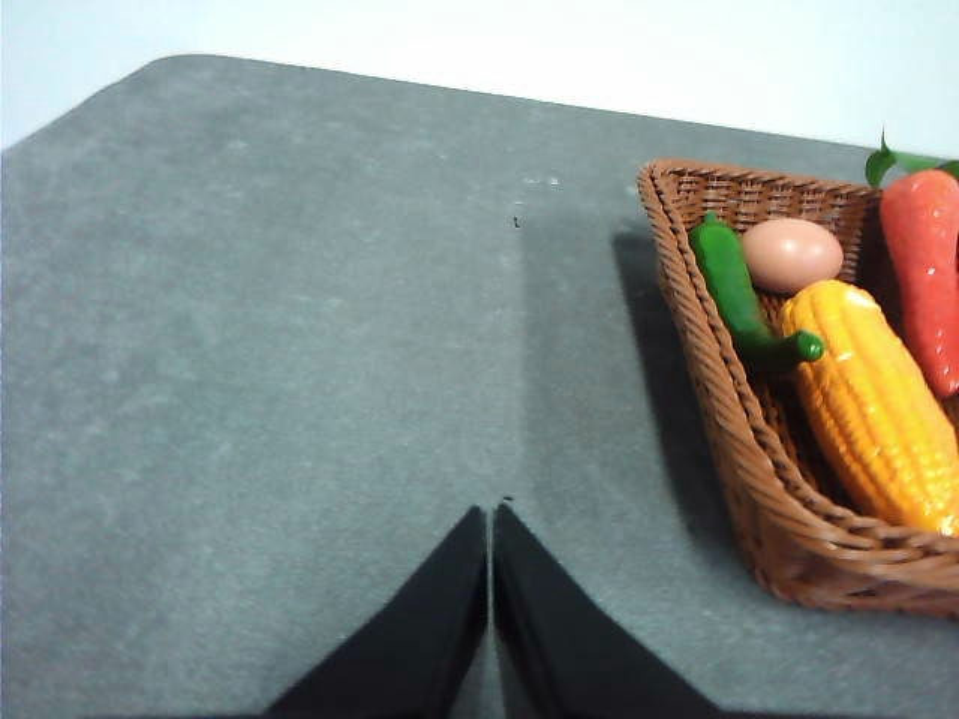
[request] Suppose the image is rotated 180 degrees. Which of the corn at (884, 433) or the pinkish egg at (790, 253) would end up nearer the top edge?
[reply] The corn.
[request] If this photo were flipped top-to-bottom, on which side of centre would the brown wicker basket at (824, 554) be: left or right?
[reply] Right.
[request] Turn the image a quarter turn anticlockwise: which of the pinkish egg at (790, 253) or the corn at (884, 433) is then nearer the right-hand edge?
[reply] The corn.
